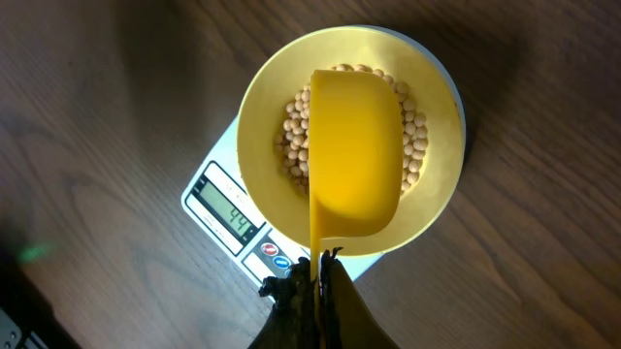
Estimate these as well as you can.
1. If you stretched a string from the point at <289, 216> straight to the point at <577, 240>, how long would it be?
The estimated distance from the point at <577, 240> to the point at <289, 216> is 196 millimeters.
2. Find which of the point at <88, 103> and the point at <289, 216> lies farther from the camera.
Looking at the point at <88, 103> and the point at <289, 216>, the one further back is the point at <88, 103>.
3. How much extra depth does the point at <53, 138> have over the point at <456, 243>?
How much farther the point at <53, 138> is than the point at <456, 243> from the camera: 95 millimeters.
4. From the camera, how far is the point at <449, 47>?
The range from the camera to the point at <449, 47> is 214 millimeters.
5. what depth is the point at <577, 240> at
The point at <577, 240> appears at a camera distance of 211 millimeters.
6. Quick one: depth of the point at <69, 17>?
Seen from the camera, the point at <69, 17> lies at a depth of 298 millimeters.
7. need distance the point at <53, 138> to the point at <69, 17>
The vector from the point at <53, 138> to the point at <69, 17> has a length of 122 millimeters.
